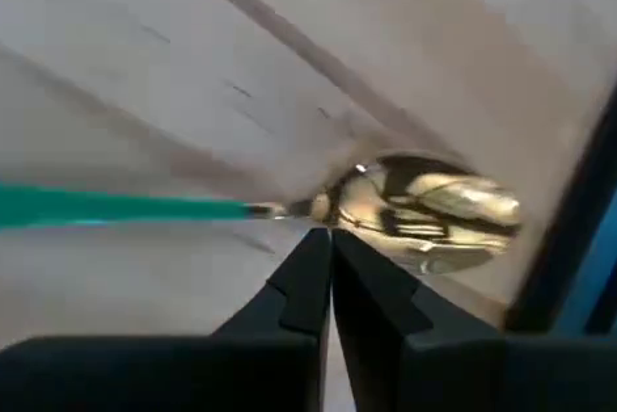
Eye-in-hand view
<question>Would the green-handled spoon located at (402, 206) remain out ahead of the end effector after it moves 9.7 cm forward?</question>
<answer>Nope.</answer>
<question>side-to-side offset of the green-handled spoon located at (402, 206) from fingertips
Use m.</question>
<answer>Right: 0.03 m.</answer>
